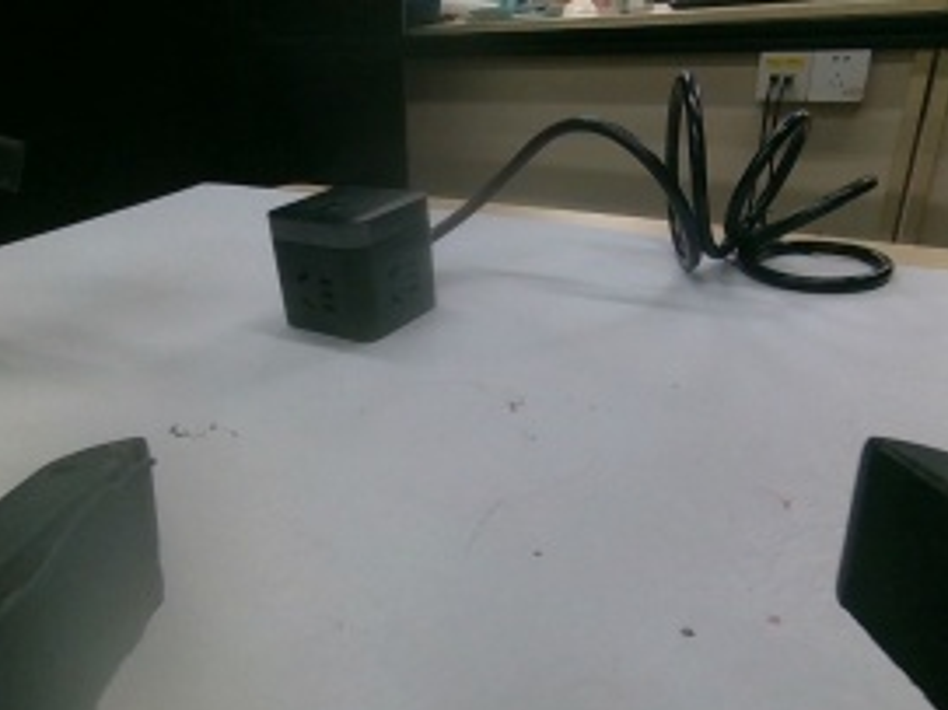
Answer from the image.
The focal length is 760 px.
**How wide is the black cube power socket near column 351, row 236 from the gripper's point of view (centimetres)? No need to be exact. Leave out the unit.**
7

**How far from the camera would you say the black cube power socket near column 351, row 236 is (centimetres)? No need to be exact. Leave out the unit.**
33

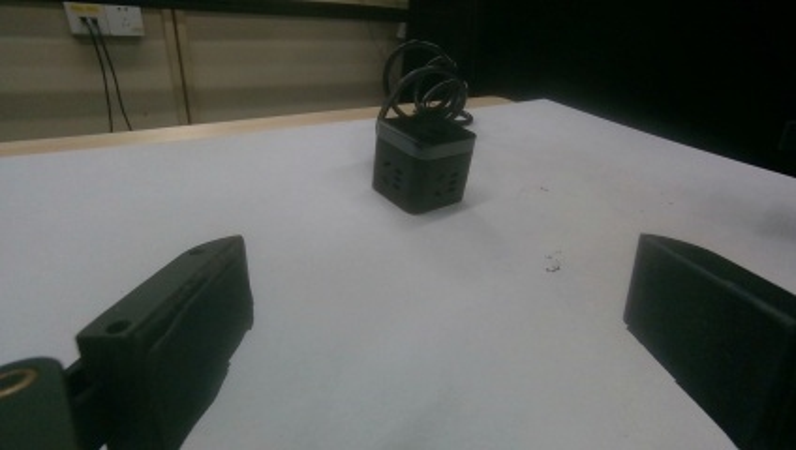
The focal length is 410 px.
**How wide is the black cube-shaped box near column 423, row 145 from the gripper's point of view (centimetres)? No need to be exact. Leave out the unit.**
7

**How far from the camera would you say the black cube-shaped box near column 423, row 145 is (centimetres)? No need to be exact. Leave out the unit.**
28

